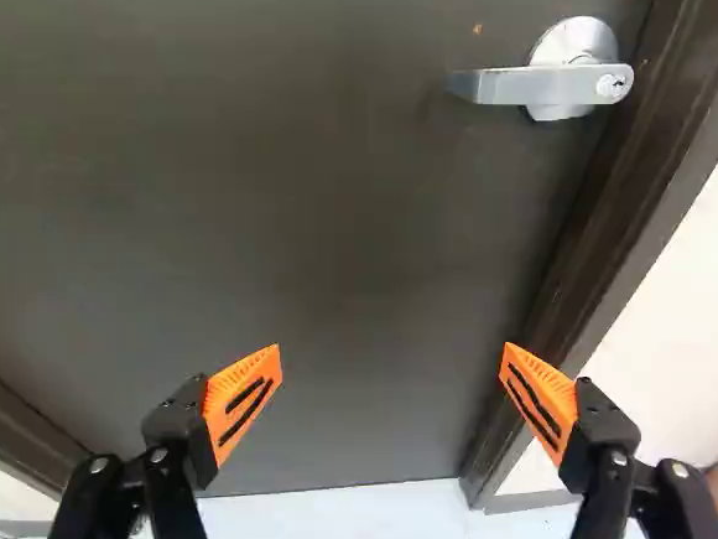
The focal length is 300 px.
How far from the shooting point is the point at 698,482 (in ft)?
0.261

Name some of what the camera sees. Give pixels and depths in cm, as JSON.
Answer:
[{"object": "door handle", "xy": [510, 87], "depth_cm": 21.8}]

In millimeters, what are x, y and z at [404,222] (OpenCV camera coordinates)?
(55, -56, 352)

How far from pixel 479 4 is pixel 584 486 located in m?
0.333

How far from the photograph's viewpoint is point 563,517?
0.686m

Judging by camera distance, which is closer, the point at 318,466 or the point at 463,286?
the point at 463,286

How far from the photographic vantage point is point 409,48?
26.1 cm

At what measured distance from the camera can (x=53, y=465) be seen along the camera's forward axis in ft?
1.898

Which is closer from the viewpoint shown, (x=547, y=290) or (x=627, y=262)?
(x=627, y=262)

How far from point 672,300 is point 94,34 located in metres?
0.668

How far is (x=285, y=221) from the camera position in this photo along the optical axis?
1.156ft

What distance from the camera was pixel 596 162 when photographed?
11.80 inches

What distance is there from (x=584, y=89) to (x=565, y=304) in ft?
0.842

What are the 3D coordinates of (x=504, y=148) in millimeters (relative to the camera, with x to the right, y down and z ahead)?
(153, -127, 303)

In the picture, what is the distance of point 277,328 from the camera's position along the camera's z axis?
1.472 feet

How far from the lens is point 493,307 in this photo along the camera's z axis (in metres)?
0.430

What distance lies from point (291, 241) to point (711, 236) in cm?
47.6

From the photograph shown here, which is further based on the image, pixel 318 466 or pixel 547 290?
pixel 318 466
